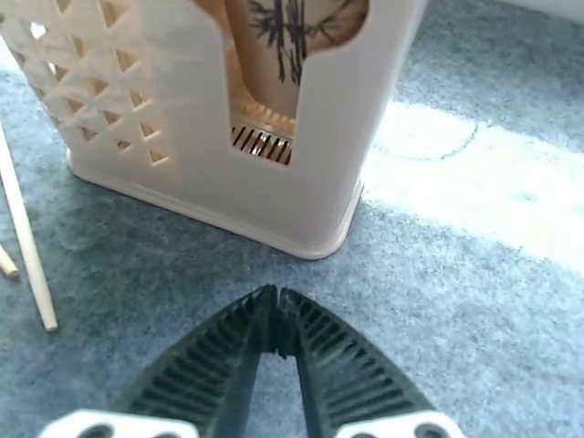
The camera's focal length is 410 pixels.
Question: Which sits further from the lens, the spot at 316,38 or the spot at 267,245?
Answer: The spot at 267,245.

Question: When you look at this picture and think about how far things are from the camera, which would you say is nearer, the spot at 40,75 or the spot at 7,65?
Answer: The spot at 40,75.

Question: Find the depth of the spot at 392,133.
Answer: 24.0 cm.

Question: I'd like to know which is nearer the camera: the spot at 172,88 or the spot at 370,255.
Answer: The spot at 172,88.

